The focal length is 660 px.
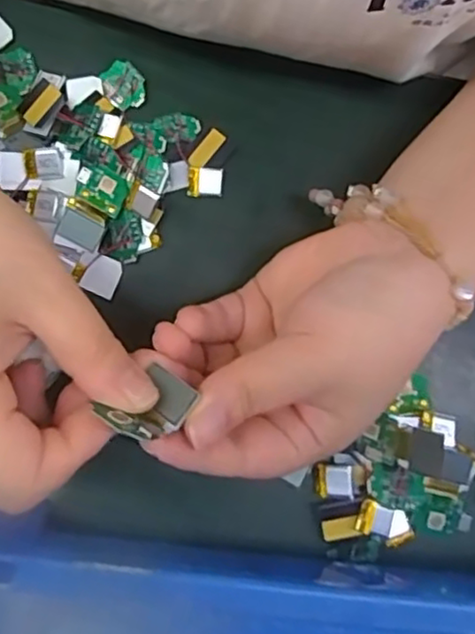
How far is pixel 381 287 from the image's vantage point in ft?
0.832

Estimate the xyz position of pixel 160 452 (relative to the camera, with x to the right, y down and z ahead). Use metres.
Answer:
(-0.027, 0.044, 0.235)

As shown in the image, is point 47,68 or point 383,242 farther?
point 47,68

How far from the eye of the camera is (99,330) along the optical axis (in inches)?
8.88

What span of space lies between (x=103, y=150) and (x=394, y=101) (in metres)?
0.151

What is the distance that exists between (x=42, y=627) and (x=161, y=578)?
7.7 centimetres

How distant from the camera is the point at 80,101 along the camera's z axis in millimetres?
313

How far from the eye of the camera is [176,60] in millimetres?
323

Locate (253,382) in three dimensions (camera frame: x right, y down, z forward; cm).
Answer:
(0.5, 2.1, 24.1)

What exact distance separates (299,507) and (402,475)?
0.158 ft

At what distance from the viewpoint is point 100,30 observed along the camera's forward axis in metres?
0.318

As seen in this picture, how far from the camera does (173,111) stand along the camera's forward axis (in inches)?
12.61

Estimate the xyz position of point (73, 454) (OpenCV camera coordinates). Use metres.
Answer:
(-0.053, 0.042, 0.217)

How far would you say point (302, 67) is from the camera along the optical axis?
328 millimetres

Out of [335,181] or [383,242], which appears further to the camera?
[335,181]

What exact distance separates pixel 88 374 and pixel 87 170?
0.115 metres

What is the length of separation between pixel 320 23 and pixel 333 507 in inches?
8.27

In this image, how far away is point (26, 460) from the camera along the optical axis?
205mm

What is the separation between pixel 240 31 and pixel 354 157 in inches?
3.97

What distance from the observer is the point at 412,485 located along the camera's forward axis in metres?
0.318
